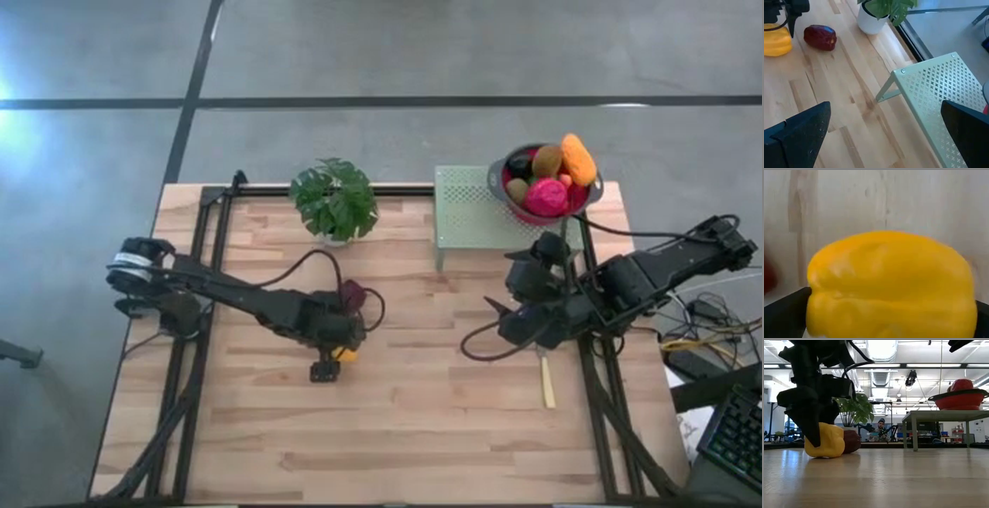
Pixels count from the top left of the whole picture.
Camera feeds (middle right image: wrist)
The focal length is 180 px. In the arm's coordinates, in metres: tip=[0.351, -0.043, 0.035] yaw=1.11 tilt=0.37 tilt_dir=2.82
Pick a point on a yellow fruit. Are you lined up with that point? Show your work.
Yellow fruit: pixel (890, 295)
Going straight down, the gripper lands at: (875, 295)
Offset right in the picture ≈ 0.004 m
Offset up in the picture ≈ 0.007 m
Picture right, in the arm's axes = (cos(yaw), sin(yaw)) = (cos(1.11), sin(1.11)) = (0.445, 0.896)
Picture up, in the arm's axes = (-sin(yaw), cos(yaw)) = (-0.896, 0.445)
Move = offset right × picture right + offset up × picture up = 0.004 × (0.445, 0.896) + 0.007 × (-0.896, 0.445) = (-0.004, 0.007) m
Target = tip + move = (0.351, -0.043) + (-0.004, 0.007) = (0.347, -0.036) m
Distance to move = √((-0.004)² + 0.007²) = 0.008 m
Lined up (within 0.02 m)? 0.008 < 0.02, so yes
